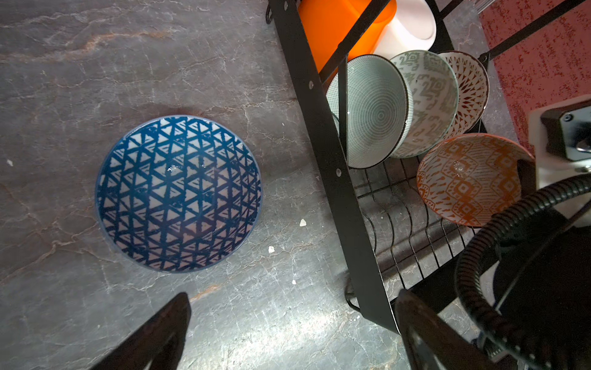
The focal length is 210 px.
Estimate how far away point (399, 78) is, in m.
0.191
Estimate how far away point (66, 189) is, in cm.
18.0
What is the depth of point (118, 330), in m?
0.174
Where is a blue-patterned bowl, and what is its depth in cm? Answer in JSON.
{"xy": [178, 192], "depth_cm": 20.2}
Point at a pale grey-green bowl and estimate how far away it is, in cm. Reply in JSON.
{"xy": [371, 108], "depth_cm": 23.6}
